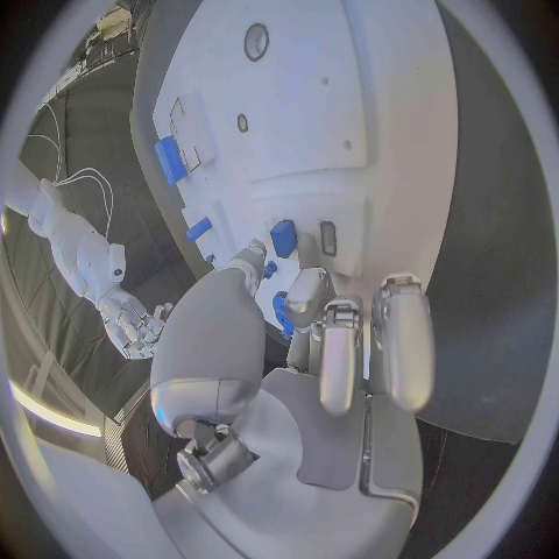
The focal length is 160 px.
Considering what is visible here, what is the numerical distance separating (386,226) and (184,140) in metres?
0.214

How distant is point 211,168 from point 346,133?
0.159m

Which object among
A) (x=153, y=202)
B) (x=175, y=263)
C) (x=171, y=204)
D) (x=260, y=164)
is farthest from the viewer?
(x=175, y=263)

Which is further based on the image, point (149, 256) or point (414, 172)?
point (149, 256)

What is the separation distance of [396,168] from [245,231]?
6.46 inches

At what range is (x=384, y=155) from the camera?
65 mm

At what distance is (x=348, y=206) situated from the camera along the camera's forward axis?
0.090 meters

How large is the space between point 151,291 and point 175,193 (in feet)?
2.880

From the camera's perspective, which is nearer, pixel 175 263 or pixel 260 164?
pixel 260 164

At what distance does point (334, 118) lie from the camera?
6.5 centimetres

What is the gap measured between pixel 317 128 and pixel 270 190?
0.062 meters

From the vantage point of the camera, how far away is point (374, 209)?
0.085 meters

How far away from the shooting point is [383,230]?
88 mm

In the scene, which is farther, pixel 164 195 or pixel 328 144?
pixel 164 195

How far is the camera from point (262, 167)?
4.45 inches

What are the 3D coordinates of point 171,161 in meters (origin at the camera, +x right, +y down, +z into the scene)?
(-0.164, -0.143, 0.179)

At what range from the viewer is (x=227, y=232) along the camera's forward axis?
8.32 inches

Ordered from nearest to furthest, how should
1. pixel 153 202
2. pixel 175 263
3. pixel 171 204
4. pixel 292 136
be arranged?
pixel 292 136 → pixel 171 204 → pixel 153 202 → pixel 175 263

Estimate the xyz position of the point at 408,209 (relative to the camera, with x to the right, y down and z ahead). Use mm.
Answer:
(73, -33, 71)

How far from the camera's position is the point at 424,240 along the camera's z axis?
73 mm

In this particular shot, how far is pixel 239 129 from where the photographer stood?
105 millimetres

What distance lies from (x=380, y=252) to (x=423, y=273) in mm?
33

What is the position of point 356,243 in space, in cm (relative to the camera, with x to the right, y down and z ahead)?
(5.1, -2.0, 10.1)
